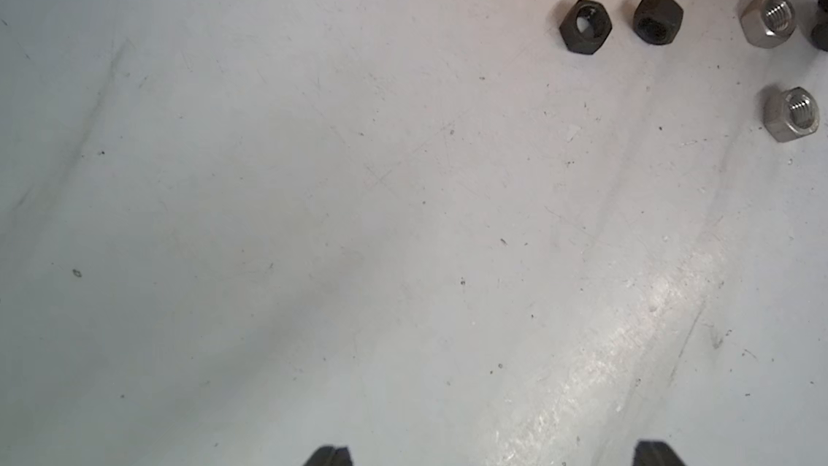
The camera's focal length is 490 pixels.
To place the black nut near (584, 28) at the silver nut near (788, 111), the robot would have to move it horizontally to the right in the image.
The way the silver nut near (788, 111) must go, vertically in the frame, to land at the black nut near (584, 28) is up.
